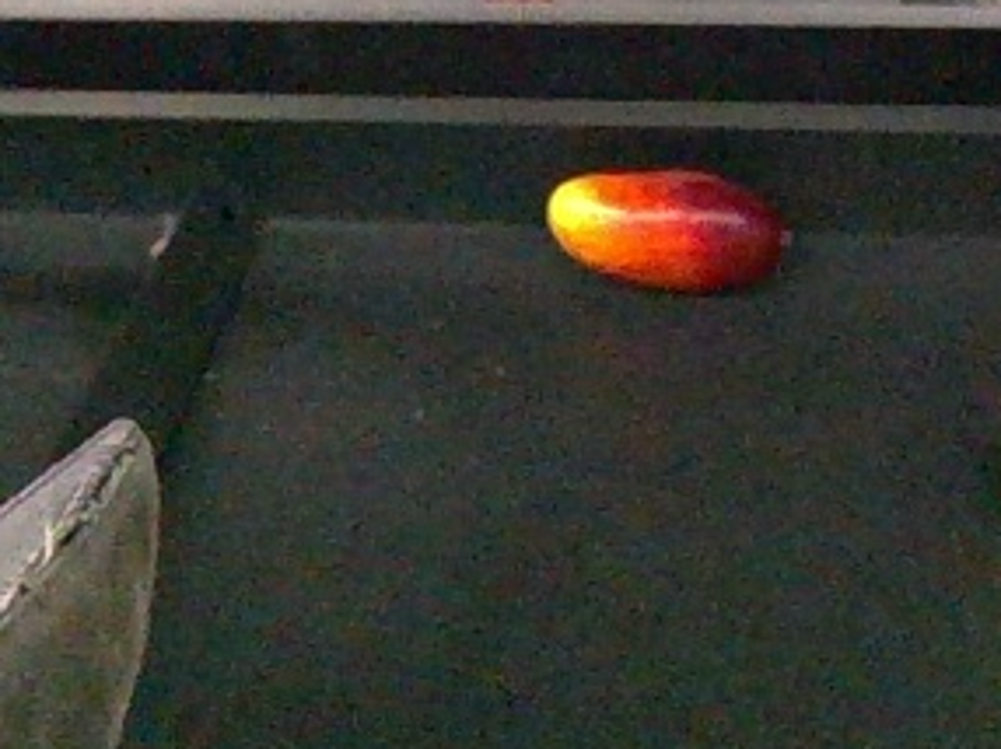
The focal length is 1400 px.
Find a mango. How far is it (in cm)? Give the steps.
Pixel: (687, 232)
Endpoints: (551, 231), (789, 231)
Size in the image = 789 - 551 = 238 px
True size ≈ 13.1 cm
Distance = focal length * true size / size in the image = 1400 * 13.1 / 238 = 77.1 cm
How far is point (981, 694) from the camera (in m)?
0.55
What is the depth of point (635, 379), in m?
0.71
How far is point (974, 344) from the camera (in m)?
0.73
